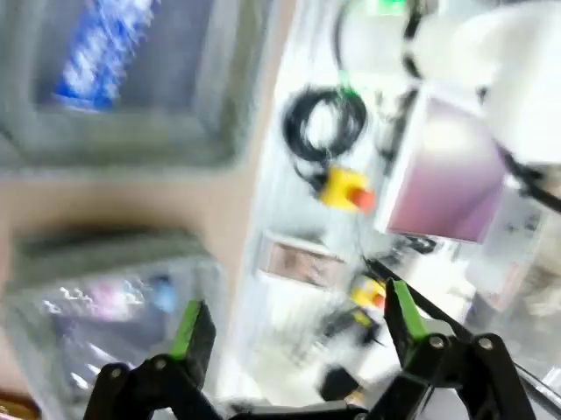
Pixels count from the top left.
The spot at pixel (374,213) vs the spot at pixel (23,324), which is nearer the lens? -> the spot at pixel (23,324)
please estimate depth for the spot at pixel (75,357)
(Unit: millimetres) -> 332 millimetres
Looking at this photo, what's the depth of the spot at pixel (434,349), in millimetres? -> 86 millimetres
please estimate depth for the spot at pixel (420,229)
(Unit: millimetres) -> 715 millimetres
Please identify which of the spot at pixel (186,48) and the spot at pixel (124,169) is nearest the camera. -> the spot at pixel (124,169)
